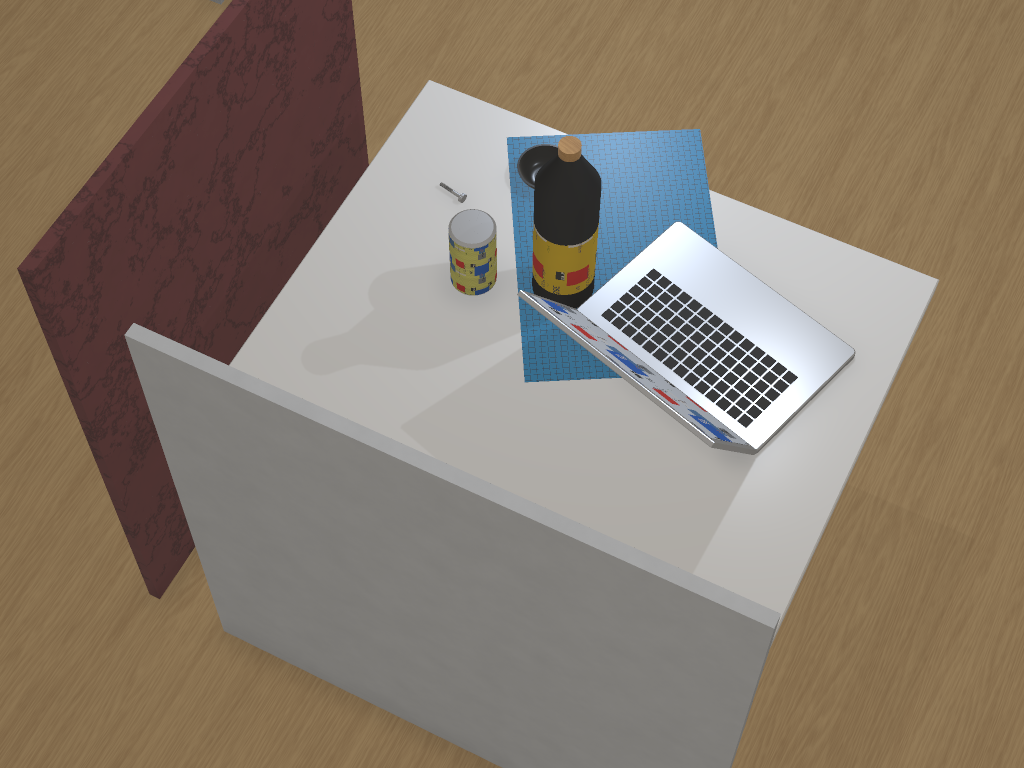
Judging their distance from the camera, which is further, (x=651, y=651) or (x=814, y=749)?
(x=814, y=749)

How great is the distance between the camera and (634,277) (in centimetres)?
248.7

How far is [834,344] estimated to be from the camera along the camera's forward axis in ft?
7.967

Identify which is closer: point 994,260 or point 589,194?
point 589,194

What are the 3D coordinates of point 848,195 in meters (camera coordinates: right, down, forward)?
(0.641, -0.359, 3.344)

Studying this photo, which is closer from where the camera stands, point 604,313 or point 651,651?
point 651,651

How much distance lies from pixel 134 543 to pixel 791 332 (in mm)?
1066

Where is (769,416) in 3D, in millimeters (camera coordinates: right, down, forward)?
(347, 44, 2367)

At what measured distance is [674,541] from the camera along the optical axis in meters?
2.282

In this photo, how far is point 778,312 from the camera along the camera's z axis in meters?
2.456

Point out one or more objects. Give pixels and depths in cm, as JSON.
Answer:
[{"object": "bottle", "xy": [566, 226], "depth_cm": 230.2}]

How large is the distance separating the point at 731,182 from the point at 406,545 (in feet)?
4.575

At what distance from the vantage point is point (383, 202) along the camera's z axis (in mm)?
2570

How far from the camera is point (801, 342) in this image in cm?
243.0

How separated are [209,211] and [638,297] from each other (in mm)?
619

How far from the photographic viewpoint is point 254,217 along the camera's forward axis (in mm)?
2639

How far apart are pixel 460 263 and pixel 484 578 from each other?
1.546ft

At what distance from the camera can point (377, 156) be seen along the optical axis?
2.616 meters
